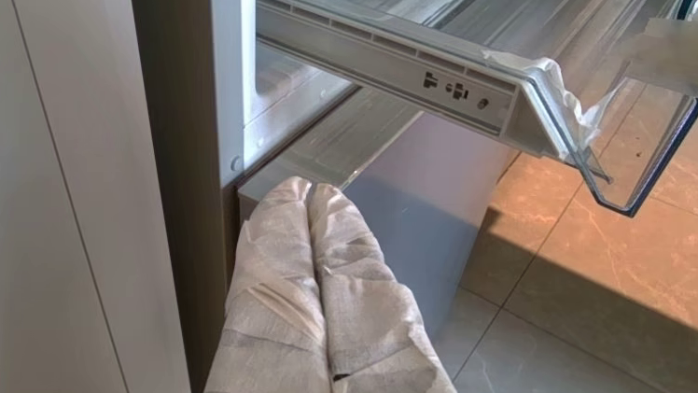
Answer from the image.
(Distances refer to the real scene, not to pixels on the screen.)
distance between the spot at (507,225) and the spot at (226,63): 124cm
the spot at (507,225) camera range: 151cm
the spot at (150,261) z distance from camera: 41cm
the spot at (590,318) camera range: 135cm
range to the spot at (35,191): 28cm
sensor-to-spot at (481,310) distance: 133cm
